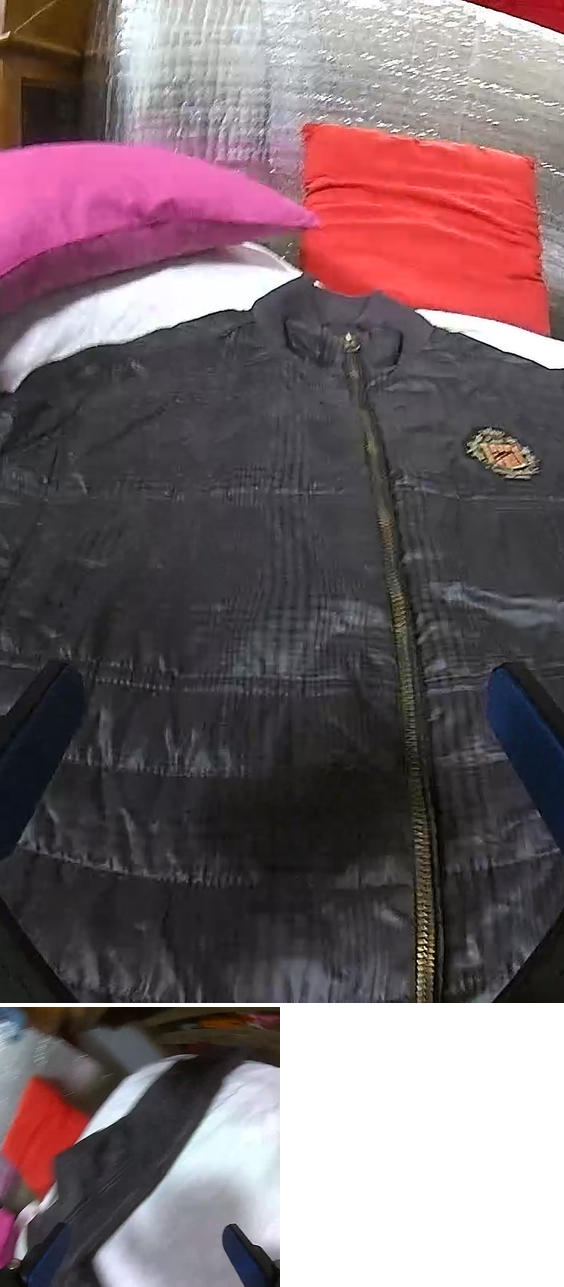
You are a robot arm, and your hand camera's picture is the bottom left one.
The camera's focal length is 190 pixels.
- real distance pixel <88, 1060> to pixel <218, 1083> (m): 0.665
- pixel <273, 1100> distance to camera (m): 0.161
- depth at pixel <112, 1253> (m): 0.215
